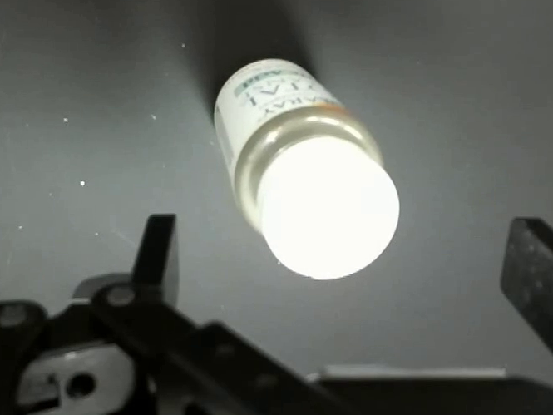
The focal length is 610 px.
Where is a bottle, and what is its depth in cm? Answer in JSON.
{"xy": [314, 190], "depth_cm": 17.7}
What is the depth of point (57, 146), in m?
0.273
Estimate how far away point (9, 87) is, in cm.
26.0
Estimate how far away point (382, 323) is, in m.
0.333
